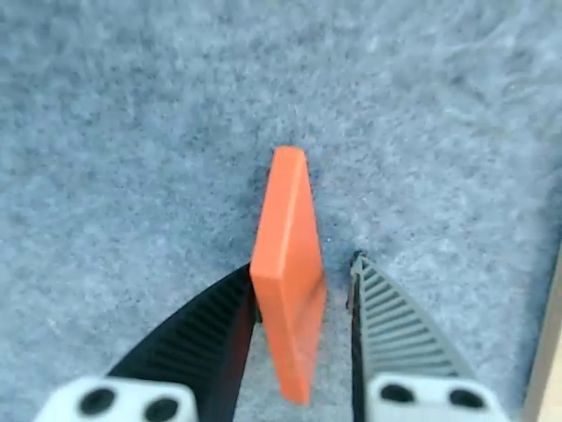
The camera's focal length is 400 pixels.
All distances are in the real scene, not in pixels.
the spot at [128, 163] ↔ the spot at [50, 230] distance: 1.4 inches
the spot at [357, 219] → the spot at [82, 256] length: 3.4 inches
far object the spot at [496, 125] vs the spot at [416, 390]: The spot at [496, 125]
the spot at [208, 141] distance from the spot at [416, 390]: 3.0 inches
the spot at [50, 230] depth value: 4.7 inches
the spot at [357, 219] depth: 4.6 inches
